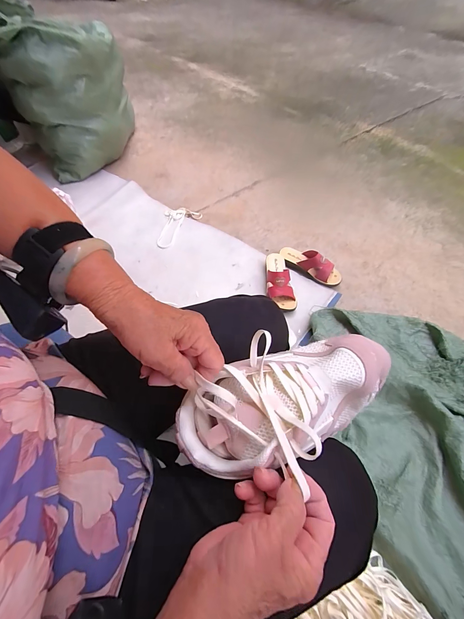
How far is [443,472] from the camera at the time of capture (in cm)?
60.5

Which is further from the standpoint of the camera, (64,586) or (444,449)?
(444,449)

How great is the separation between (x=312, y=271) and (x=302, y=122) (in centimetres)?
116.1

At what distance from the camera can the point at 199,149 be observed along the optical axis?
143.1 centimetres

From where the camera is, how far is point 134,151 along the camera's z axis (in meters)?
1.43

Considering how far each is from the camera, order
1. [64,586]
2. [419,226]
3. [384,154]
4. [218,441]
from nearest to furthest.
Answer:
[64,586] → [218,441] → [419,226] → [384,154]

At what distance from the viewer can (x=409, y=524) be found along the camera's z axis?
0.55 metres

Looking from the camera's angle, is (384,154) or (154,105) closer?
(384,154)

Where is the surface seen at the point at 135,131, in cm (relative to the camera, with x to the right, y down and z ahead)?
(-55.3, -102.2, 157.2)

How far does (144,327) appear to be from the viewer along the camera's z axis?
0.21 m

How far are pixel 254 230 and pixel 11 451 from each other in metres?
1.03

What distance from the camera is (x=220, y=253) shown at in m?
0.99

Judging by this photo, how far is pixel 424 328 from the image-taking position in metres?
0.80

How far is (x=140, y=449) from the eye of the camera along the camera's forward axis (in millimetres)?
302

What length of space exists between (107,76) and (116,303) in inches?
60.05

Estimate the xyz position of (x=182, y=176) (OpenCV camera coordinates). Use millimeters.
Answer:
(-235, -632, 1306)

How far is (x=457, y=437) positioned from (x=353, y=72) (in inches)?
104.28

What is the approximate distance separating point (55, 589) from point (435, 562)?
2.225 feet

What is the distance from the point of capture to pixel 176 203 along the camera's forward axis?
1.22 m

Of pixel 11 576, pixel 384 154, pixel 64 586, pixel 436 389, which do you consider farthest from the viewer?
pixel 384 154

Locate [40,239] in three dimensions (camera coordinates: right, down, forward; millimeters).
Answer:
(-153, -56, 219)

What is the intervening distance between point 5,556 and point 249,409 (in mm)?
185

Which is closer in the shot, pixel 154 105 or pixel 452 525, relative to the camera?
pixel 452 525
